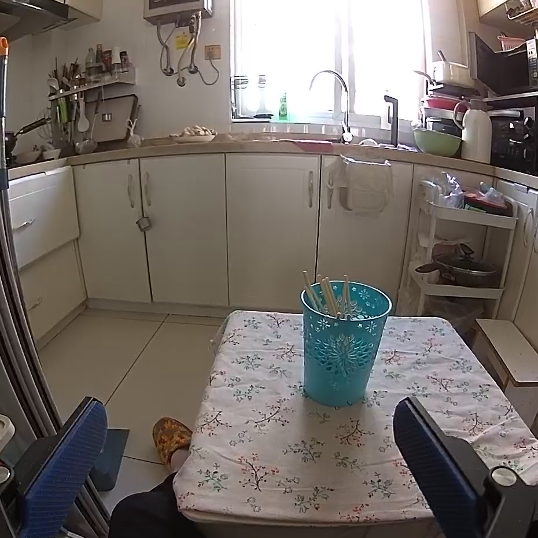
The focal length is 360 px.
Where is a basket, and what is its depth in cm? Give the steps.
Location: (342, 348)
Edges: (303, 345), (379, 343)
Apparent size = √((379 - 303)² + (345 - 343)²) = 76 px
Real size ≈ 10.6 cm
Distance from the camera = focal length · real size / apparent size = 360 · 10.6 / 76 = 50.2 cm
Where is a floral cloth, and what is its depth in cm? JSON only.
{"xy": [271, 455], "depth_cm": 42.6}
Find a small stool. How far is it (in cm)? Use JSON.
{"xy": [505, 353], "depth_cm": 87.0}
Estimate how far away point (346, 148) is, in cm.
121.8
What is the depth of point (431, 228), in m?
1.07
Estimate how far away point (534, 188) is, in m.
0.86
